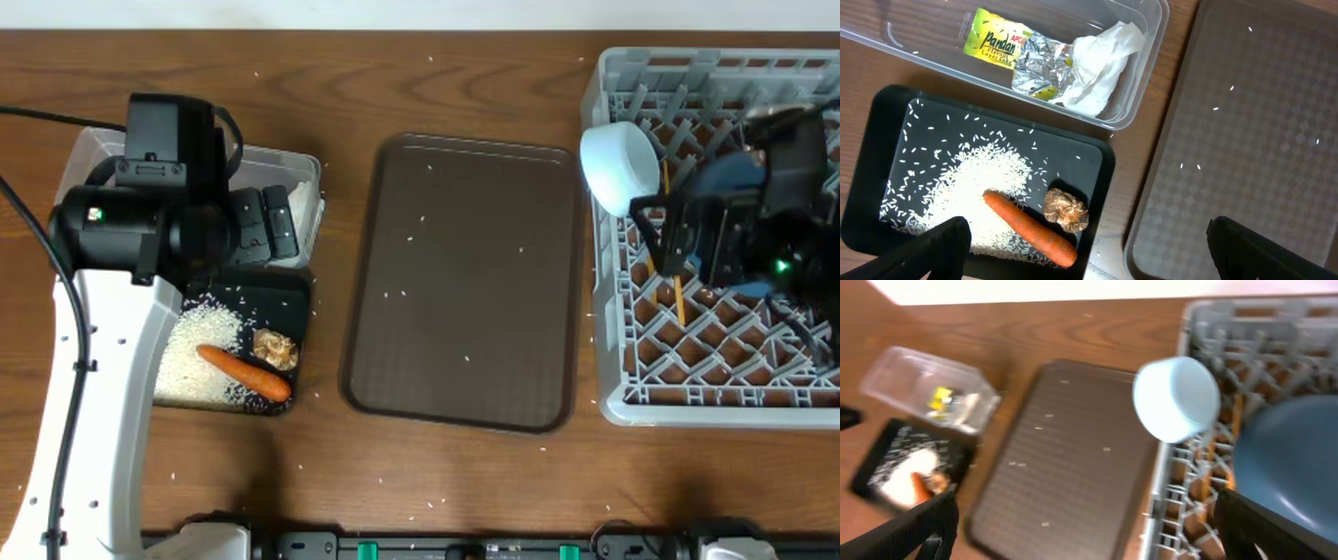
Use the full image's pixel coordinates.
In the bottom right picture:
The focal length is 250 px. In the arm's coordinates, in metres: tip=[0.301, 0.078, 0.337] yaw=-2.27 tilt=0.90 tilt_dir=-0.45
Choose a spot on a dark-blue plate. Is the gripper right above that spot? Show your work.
Dark-blue plate: pixel (1290, 459)
Spot straight below the gripper: (1145, 527)
Gap right in the image ≈ 0.168 m
Gap up in the image ≈ 0.069 m
Image right, in the arm's axes = (cos(yaw), sin(yaw)) = (cos(-2.27), sin(-2.27)) = (-0.644, -0.765)
Image up, in the arm's axes = (-sin(yaw), cos(yaw)) = (0.765, -0.644)
Move = gap right × image right + gap up × image up = 0.168 × (-0.644, -0.765) + 0.069 × (0.765, -0.644) = (-0.055, -0.173) m
Goal = tip + move = (0.301, 0.078) + (-0.055, -0.173) = (0.246, -0.095) m
Length of the move = √((-0.055)² + (-0.173)²) = 0.182 m
Lined up (within 0.02 m)? 0.182 ≥ 0.02, so no
